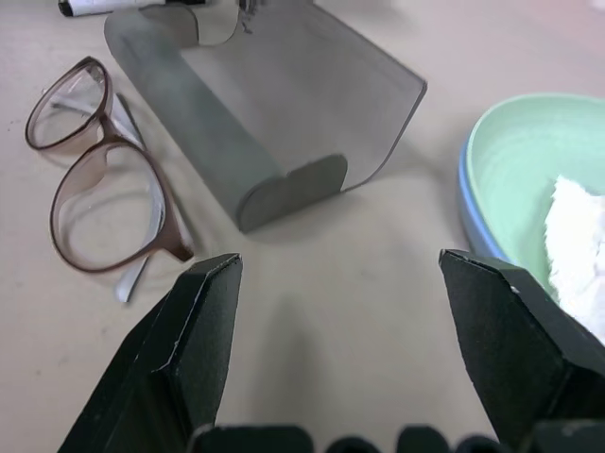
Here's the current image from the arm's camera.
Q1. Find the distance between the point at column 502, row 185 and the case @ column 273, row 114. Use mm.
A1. roughly 131 mm

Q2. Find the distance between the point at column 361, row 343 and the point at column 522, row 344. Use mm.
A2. roughly 76 mm

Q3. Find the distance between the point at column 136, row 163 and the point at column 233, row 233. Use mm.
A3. roughly 58 mm

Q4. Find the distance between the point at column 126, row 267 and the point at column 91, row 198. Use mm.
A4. roughly 39 mm

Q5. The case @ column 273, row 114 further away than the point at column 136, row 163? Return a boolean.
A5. true

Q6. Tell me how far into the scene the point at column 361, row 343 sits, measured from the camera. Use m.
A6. roughly 0.138 m

